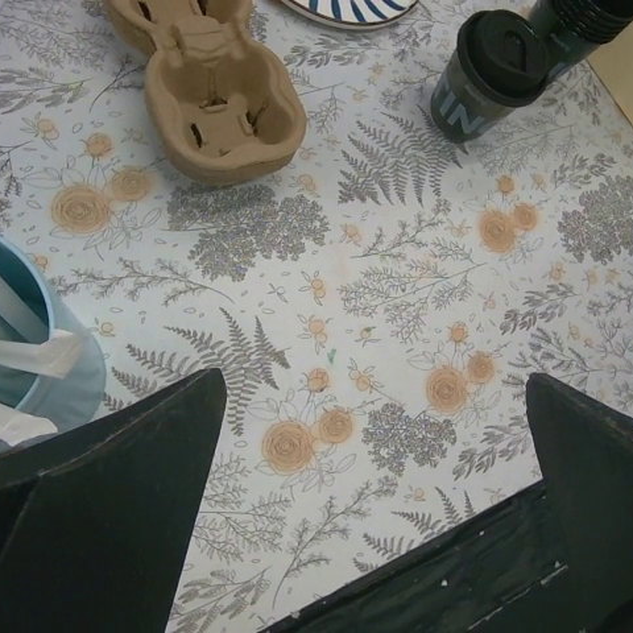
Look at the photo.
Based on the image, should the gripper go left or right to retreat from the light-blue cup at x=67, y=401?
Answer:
right
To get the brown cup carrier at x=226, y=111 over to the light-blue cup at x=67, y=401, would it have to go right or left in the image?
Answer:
left
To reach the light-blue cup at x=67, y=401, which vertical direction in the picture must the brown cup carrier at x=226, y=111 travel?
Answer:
down
